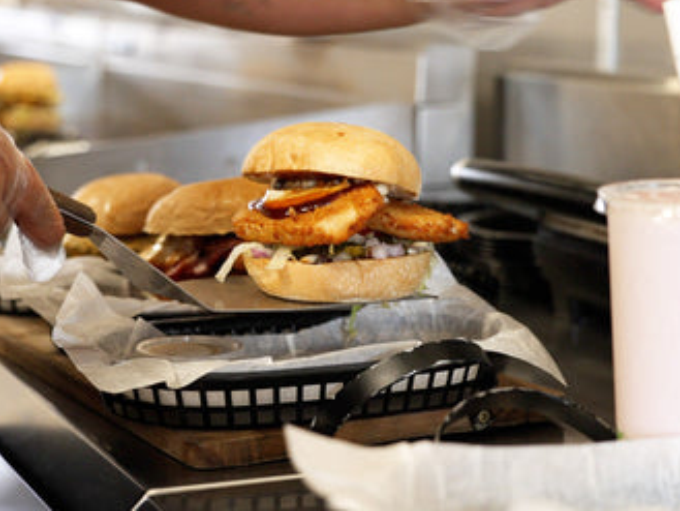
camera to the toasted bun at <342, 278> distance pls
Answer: about 121.0 centimetres
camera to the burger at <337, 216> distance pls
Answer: about 120.7 centimetres
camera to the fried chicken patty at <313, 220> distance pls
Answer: about 121.4 centimetres
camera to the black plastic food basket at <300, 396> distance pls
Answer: about 108.0 centimetres
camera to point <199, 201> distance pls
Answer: about 133.5 centimetres
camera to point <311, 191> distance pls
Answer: about 123.1 centimetres
